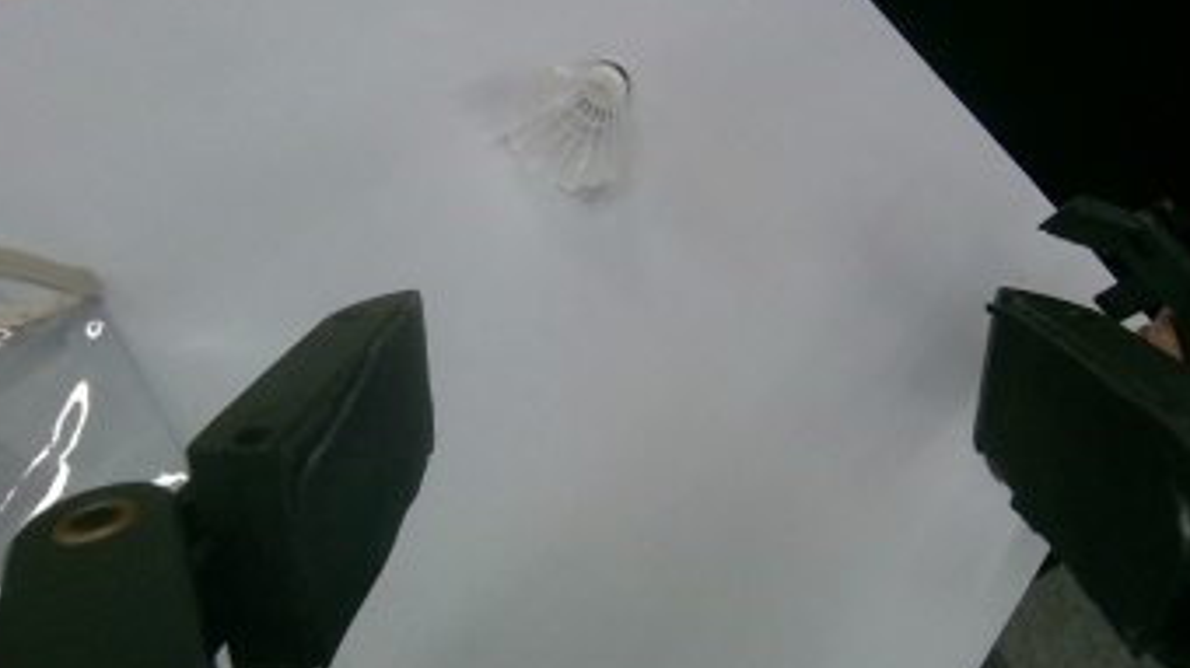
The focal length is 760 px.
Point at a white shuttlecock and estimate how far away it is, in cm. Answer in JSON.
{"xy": [565, 141], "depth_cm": 39.5}
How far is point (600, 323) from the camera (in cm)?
35.9
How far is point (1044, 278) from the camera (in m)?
0.50
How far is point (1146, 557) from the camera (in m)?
0.07
